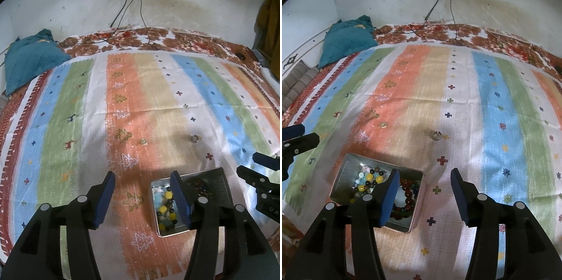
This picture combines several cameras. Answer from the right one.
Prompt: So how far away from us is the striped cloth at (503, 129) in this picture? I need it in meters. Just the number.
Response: 0.273

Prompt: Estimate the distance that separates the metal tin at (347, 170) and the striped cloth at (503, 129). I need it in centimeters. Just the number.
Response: 34.1

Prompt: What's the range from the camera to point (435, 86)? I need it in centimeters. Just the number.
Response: 36.1

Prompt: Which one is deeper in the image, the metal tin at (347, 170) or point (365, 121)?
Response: point (365, 121)

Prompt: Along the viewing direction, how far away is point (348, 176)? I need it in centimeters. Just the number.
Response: 20.5

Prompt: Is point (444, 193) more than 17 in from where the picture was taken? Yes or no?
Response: no

